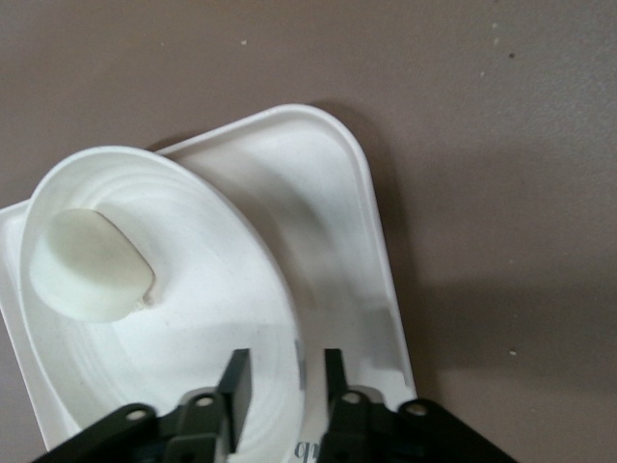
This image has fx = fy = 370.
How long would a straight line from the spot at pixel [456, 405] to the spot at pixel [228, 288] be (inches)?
4.7
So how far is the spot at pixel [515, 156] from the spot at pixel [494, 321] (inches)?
2.5
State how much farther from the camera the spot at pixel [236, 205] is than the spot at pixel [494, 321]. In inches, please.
1.5
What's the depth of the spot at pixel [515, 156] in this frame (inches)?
5.2
